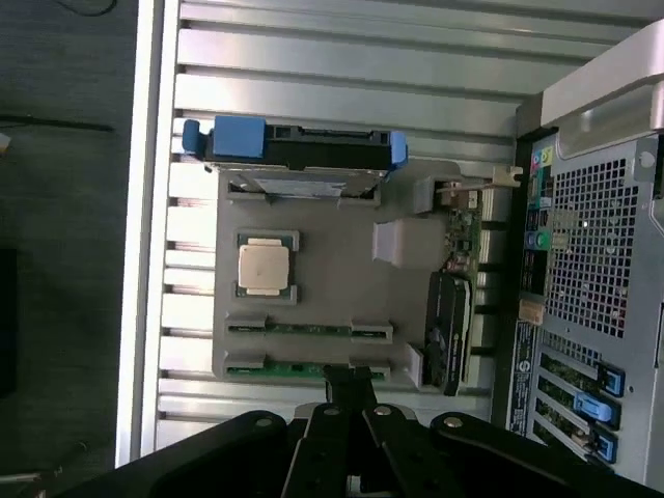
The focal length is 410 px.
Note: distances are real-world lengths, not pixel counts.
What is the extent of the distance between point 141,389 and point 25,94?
1.27 metres

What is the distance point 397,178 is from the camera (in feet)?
1.22

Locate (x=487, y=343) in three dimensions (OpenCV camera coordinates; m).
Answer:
(0.149, 0.086, 0.388)

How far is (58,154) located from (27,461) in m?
0.96

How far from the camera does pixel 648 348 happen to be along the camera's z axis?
223 mm

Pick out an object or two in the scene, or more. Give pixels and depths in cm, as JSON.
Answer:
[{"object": "ram", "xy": [301, 367], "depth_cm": 36.3}, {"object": "grey holder", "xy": [342, 264], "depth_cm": 37.1}]

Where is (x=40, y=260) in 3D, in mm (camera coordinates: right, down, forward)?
(-882, 22, 1228)

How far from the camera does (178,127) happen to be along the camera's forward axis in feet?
1.21

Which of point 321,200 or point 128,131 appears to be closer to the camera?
point 321,200

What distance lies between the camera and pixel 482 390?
38.9 centimetres

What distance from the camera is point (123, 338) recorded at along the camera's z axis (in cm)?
37.6

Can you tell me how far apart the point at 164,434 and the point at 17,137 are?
49.71 inches

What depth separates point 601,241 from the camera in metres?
0.27

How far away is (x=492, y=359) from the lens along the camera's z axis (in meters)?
0.39

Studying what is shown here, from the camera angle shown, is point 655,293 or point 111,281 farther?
point 111,281

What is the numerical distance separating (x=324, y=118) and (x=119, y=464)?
0.38 meters

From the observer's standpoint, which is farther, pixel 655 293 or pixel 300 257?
pixel 300 257

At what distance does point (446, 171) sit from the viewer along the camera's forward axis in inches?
14.66
